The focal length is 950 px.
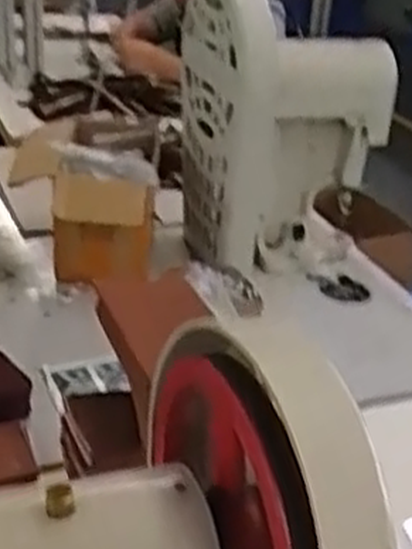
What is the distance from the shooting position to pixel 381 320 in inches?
60.12

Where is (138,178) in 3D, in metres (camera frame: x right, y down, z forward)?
(-0.099, -0.138, 1.446)

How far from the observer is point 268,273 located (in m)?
1.612

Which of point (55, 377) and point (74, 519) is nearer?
point (74, 519)

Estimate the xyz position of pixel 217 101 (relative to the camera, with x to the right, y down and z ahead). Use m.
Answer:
(0.019, -0.262, 1.508)

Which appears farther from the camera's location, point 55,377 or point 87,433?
point 55,377

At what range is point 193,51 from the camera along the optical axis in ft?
5.131

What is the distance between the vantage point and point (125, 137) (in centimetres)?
157.6

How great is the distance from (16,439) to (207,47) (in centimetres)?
70.6

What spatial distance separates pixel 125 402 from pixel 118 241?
0.427m

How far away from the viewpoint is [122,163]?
1461mm

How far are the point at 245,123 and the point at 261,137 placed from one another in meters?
0.032

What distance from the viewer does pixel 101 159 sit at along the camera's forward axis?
4.773 ft

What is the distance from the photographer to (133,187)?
1.436 meters

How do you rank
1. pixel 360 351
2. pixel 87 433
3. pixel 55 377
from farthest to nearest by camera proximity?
pixel 360 351 > pixel 55 377 > pixel 87 433

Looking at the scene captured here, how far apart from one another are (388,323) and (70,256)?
0.514 meters

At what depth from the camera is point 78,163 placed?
1.455m

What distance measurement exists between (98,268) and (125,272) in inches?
1.64

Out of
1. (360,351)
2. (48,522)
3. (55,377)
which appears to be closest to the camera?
(48,522)

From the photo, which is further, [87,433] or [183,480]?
[87,433]

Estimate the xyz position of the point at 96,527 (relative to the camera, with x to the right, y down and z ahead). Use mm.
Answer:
(-65, 149, 552)

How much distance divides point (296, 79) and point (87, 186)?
35.7 cm

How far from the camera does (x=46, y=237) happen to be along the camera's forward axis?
5.450 feet
